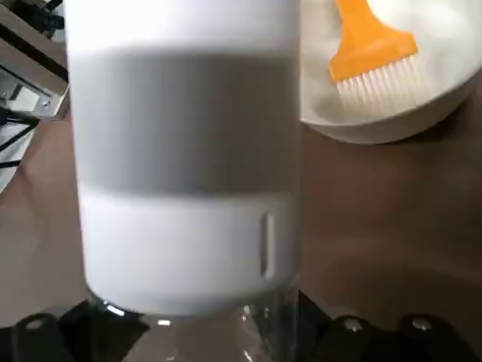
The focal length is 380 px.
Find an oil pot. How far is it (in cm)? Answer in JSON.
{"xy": [183, 148], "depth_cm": 8.0}
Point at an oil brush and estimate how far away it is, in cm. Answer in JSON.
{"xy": [361, 11], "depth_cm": 19.1}
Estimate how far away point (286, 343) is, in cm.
9.4
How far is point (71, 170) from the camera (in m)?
0.32
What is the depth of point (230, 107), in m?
0.08
